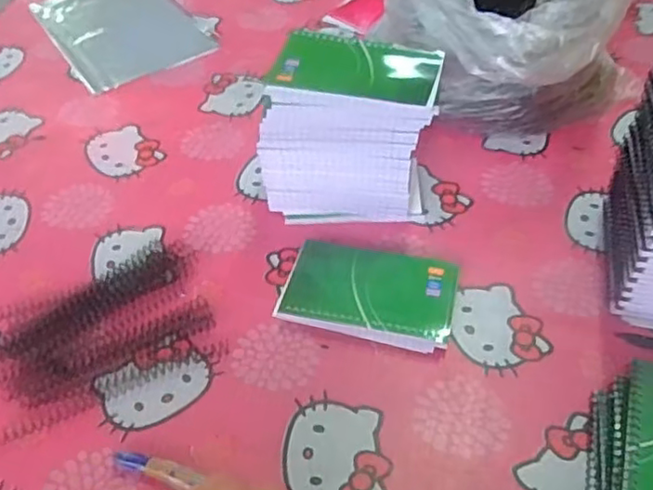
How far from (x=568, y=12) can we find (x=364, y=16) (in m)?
0.404

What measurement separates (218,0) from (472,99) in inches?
17.85

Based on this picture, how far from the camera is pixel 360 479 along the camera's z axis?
1.447 ft

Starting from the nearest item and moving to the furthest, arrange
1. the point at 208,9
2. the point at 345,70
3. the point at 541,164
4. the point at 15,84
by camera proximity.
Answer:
the point at 345,70 → the point at 541,164 → the point at 15,84 → the point at 208,9

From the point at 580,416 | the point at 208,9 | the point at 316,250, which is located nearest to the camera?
the point at 580,416

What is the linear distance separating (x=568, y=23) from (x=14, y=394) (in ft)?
1.717

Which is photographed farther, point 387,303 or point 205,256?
point 205,256

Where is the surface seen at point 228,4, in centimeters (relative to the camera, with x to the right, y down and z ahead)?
(-13.7, -33.9, 90.1)

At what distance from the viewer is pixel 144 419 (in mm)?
476

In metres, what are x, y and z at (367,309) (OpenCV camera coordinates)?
(0.033, 0.051, 0.514)

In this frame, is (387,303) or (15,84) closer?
(387,303)

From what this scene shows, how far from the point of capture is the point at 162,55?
2.690ft

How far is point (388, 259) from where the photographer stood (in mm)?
550

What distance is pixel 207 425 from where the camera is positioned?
472mm

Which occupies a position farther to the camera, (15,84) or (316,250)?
(15,84)

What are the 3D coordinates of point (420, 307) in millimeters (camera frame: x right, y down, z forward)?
(76, 50, 517)

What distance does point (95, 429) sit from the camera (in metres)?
0.471

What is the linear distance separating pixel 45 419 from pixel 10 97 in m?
0.458

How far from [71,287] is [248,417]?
20.4cm

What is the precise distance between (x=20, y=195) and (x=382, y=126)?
382mm

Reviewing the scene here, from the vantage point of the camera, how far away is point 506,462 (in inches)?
17.47

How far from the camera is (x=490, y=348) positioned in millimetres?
507

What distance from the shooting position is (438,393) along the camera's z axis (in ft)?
1.578
